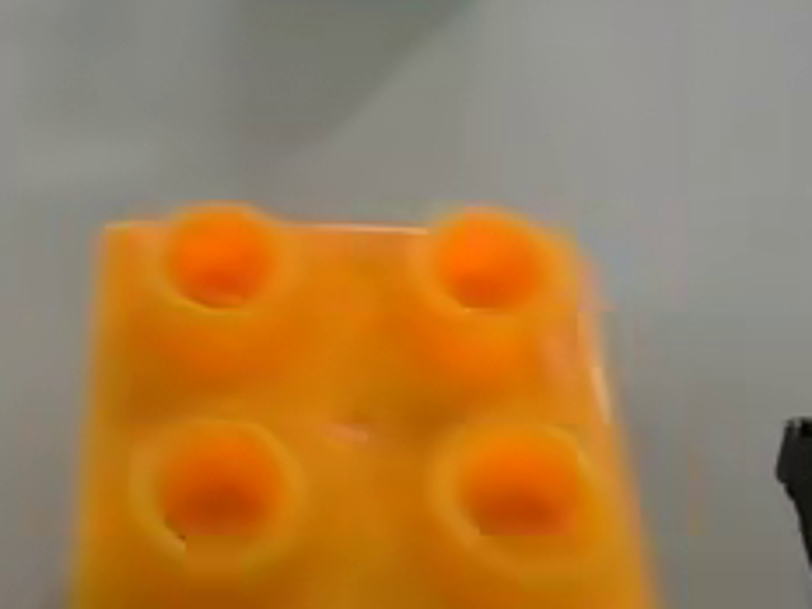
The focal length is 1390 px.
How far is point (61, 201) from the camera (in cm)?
15.4
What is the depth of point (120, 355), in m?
0.092
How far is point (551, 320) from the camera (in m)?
0.092
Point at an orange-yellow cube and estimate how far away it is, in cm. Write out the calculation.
Pixel: (362, 582)
Endpoints: (79, 546), (646, 554)
Apparent size = √((646 - 79)² + (554 - 546)²) = 567 px
Real size ≈ 3.4 cm
Depth = focal length · real size / apparent size = 1390 · 3.4 / 567 = 8.3 cm
